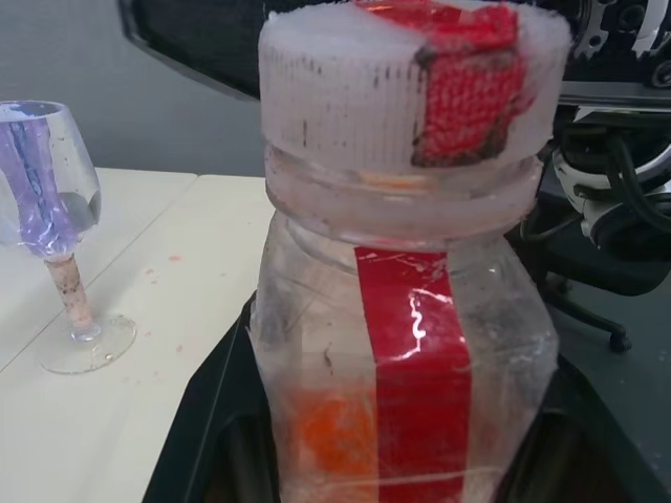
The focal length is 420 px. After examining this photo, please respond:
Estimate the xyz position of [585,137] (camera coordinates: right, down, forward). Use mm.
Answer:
(137, -66, 227)

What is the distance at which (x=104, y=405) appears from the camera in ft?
0.89

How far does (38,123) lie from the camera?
0.758 feet

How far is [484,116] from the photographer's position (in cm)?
6.2

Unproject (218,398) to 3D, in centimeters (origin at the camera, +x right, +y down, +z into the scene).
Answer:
(-1.8, 2.1, 6.2)

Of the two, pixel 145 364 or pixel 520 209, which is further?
pixel 145 364

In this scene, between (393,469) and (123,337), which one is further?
(123,337)

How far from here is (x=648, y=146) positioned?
0.697 ft

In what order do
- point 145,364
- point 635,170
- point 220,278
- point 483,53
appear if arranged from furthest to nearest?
1. point 220,278
2. point 145,364
3. point 635,170
4. point 483,53

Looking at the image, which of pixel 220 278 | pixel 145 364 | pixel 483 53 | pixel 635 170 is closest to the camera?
pixel 483 53

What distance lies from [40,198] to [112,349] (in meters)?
0.13

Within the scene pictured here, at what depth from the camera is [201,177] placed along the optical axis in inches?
24.41

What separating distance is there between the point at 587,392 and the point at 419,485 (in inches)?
1.20

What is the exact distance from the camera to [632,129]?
0.21 m

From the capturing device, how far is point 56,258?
26.6cm

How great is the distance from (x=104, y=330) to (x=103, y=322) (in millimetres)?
11

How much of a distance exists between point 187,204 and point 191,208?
13 millimetres

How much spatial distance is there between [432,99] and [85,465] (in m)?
0.28

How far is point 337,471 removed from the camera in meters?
0.06

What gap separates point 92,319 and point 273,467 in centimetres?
30.7

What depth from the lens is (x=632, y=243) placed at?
0.26 m

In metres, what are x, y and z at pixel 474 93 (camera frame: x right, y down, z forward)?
(0.020, -0.024, 0.060)

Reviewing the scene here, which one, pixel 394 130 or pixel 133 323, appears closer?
pixel 394 130
